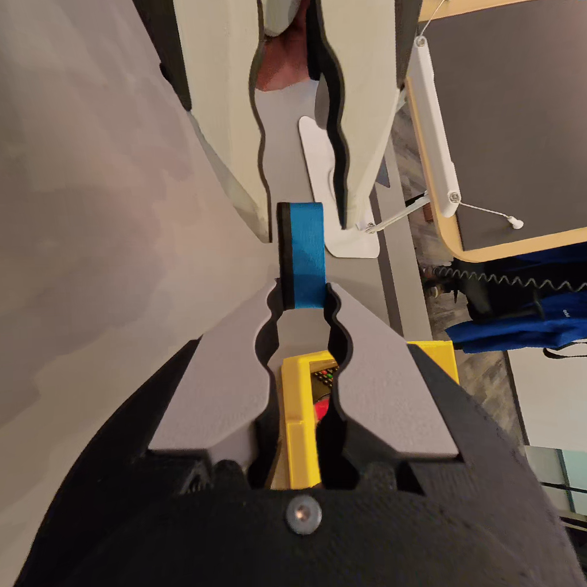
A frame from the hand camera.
Checking: how far is pixel (x=40, y=68) from my camera right now?
9.6 inches
In this picture, how far from the camera is pixel (x=312, y=3)?
4.2 inches
Give me the range from the camera to pixel (x=508, y=209).
14.0 inches
Out of pixel (x=399, y=395) and pixel (x=95, y=36), which one is the farther away?
pixel (x=95, y=36)
